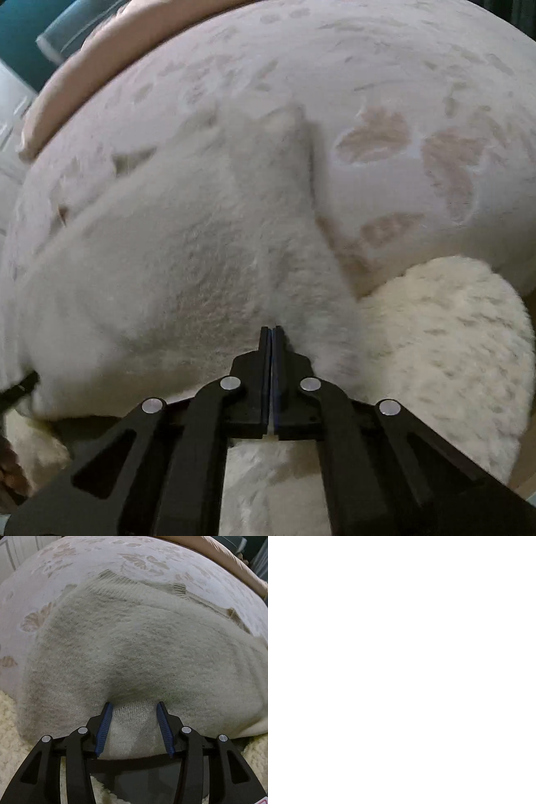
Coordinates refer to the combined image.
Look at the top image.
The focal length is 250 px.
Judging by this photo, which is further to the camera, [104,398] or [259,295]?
[104,398]

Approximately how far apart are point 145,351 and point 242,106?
234mm

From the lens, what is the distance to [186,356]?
13.3 cm

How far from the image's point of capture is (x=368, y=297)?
0.457ft

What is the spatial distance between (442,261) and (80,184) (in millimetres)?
476

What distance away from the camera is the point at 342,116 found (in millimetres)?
172

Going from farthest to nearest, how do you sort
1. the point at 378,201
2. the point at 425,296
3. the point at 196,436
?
the point at 378,201
the point at 425,296
the point at 196,436

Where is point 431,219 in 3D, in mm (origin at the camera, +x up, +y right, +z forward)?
(31, 100, 132)

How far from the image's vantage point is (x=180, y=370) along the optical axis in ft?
0.443

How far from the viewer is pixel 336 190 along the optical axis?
156 mm

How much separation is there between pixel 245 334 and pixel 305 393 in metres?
0.057

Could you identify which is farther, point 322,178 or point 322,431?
point 322,178

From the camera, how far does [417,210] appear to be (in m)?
0.135

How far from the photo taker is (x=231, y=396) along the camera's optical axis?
0.235 feet

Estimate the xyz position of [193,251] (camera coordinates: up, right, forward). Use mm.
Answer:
(9, -41, 136)

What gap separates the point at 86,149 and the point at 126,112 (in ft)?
0.372

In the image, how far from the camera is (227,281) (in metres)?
0.129
